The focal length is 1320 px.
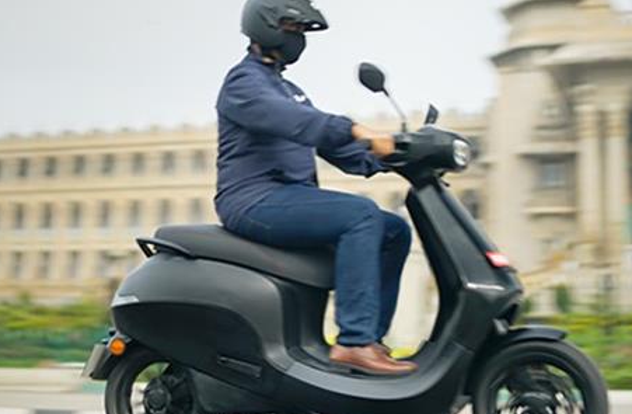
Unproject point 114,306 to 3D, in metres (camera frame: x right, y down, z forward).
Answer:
(-0.81, 0.40, 5.30)

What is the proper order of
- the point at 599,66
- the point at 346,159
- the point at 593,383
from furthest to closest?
the point at 599,66 > the point at 346,159 > the point at 593,383

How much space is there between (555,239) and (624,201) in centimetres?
470

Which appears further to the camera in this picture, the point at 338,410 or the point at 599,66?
the point at 599,66

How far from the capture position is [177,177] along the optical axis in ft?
232

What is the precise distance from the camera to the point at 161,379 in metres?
5.32

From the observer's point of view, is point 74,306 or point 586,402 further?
point 74,306

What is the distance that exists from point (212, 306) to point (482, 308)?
1.05 m

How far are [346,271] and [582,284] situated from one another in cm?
3444

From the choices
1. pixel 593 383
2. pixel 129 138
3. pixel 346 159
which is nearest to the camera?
pixel 593 383

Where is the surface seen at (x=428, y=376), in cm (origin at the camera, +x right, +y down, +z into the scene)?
(40, 60, 470)

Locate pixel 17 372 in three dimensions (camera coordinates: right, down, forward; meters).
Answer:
(-3.17, 1.76, 14.11)

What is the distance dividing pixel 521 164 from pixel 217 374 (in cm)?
4715

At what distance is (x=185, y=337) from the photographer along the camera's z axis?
201 inches

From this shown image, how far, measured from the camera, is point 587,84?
1785 inches

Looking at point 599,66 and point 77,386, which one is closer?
point 77,386

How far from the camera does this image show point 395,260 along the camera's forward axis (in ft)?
16.5

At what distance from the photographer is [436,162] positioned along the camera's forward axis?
483 centimetres

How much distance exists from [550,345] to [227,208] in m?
1.32

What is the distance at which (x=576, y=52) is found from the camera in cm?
4388

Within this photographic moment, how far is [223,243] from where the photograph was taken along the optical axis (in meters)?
5.10

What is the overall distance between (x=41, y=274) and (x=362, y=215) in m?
72.4

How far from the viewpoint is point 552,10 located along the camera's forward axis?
51542 millimetres
